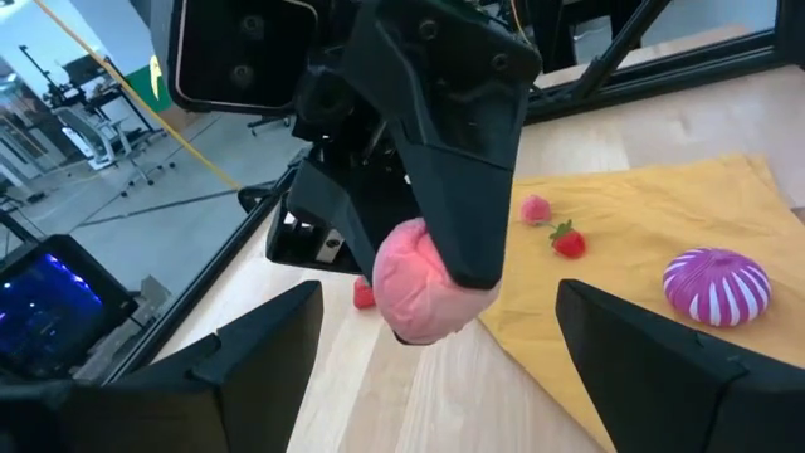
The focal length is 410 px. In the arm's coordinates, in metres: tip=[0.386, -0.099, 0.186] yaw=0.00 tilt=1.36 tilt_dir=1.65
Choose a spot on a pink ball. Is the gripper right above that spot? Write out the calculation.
Pink ball: pixel (429, 307)
Going straight down, the gripper lands at: (443, 300)
Error right in the image: about -0.001 m
Error up in the image: about -0.013 m
Image right, in the arm's axes = (cos(yaw), sin(yaw)) = (cos(0.00), sin(0.00)) = (1.000, 0.000)
Image up, in the arm's axes = (-sin(yaw), cos(yaw)) = (0.000, 1.000)
Move = error right * image right + error up * image up = -0.001 * (1.000, 0.000) + (-0.013) * (0.000, 1.000) = (-0.001, -0.013) m
New position = tip + move = (0.386, -0.099) + (-0.001, -0.013) = (0.385, -0.112) m
Length of the move = sqrt((-0.001)^2 + (-0.013)^2) = 0.013 m
Lined up (within 0.02 m)? 0.013 < 0.02, so yes
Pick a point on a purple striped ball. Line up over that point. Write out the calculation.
Purple striped ball: pixel (717, 287)
Going straight down, the gripper lands at: (443, 300)
Error right in the image: about 0.141 m
Error up in the image: about 0.108 m
Image right, in the arm's axes = (cos(yaw), sin(yaw)) = (cos(0.00), sin(0.00)) = (1.000, 0.000)
Image up, in the arm's axes = (-sin(yaw), cos(yaw)) = (0.000, 1.000)
Move = error right * image right + error up * image up = 0.141 * (1.000, 0.000) + 0.108 * (0.000, 1.000) = (0.141, 0.108) m
New position = tip + move = (0.386, -0.099) + (0.141, 0.108) = (0.527, 0.009) m
Length of the move = sqrt(0.141^2 + 0.108^2) = 0.178 m
Lined up already (within 0.02 m)? 0.178 >= 0.02, so no
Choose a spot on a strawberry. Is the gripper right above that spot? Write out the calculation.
Strawberry: pixel (569, 244)
Going straight down, the gripper lands at: (443, 300)
Error right in the image: about 0.081 m
Error up in the image: about 0.210 m
Image right, in the arm's axes = (cos(yaw), sin(yaw)) = (cos(0.00), sin(0.00)) = (1.000, 0.000)
Image up, in the arm's axes = (-sin(yaw), cos(yaw)) = (0.000, 1.000)
Move = error right * image right + error up * image up = 0.081 * (1.000, 0.000) + 0.210 * (0.000, 1.000) = (0.081, 0.210) m
New position = tip + move = (0.386, -0.099) + (0.081, 0.210) = (0.467, 0.111) m
Length of the move = sqrt(0.081^2 + 0.210^2) = 0.225 m
Lined up (within 0.02 m)? 0.225 >= 0.02, so no
